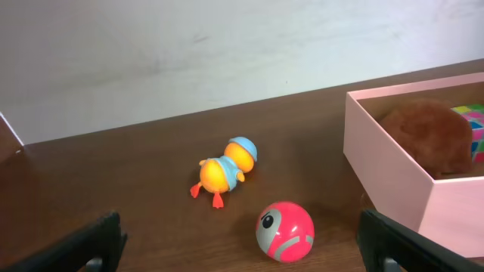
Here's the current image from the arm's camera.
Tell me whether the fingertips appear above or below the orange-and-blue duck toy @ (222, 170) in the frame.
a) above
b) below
b

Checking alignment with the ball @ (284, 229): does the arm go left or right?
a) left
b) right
b

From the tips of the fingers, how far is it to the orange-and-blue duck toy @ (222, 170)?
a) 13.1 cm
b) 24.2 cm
b

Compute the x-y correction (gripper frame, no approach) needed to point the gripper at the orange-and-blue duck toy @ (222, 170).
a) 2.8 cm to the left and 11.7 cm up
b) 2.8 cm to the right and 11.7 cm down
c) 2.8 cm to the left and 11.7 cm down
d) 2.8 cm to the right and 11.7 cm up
c

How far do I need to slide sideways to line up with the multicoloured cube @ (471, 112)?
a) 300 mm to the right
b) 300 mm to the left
a

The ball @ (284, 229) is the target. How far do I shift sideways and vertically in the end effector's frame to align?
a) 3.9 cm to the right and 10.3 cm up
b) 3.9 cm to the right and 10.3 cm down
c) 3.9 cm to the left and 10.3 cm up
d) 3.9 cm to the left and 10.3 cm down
b

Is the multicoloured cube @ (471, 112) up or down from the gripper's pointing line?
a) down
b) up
a

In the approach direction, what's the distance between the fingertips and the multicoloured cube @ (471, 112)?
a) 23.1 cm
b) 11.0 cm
a

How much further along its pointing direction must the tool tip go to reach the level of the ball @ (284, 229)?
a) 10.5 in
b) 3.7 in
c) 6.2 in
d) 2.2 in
b

